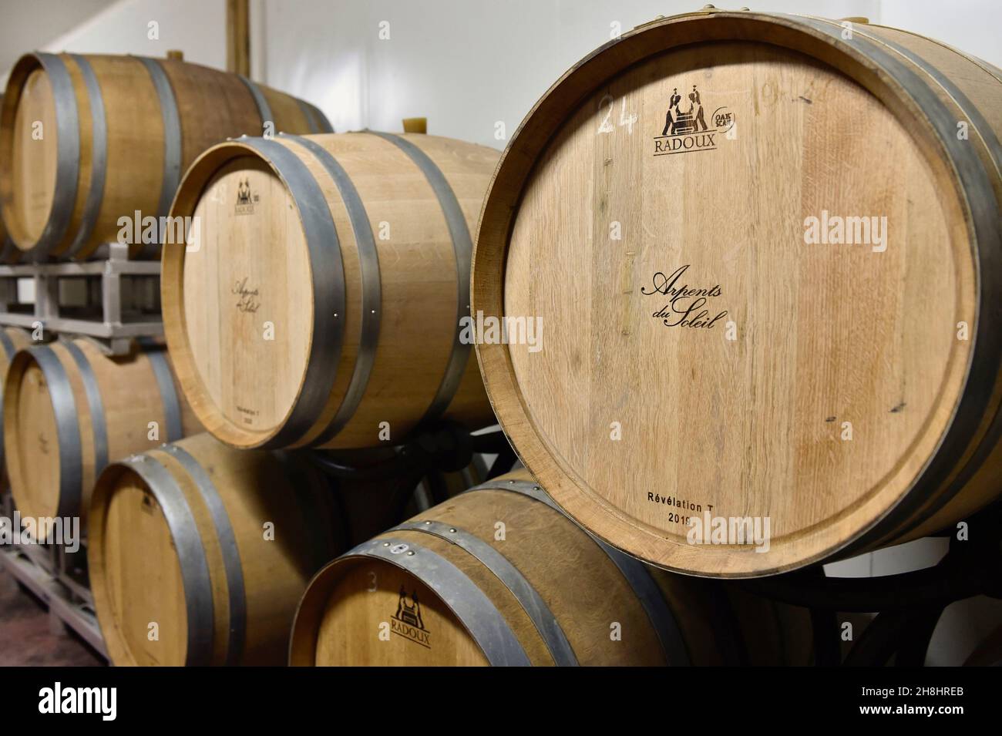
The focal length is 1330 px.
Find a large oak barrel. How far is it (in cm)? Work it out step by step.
Pixel: (506, 595)
Endpoints: (310, 587), (771, 631)
Size in pixels = √((771 − 310)² + (631 − 587)²) = 463 px
Actual size ≈ 65.9 cm
Depth = focal length × actual size / size in pixels = 1330 × 65.9 / 463 = 189.3 cm
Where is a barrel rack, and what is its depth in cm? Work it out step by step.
Pixel: (421, 467)
Endpoints: (334, 487), (509, 447)
Size in pixels = √((509 − 334)² + (487 − 447)²) = 180 px
Actual size ≈ 32.0 cm
Depth = focal length × actual size / size in pixels = 1330 × 32.0 / 180 = 236.4 cm
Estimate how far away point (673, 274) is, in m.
1.629
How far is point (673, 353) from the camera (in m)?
1.639
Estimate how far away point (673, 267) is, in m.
1.629
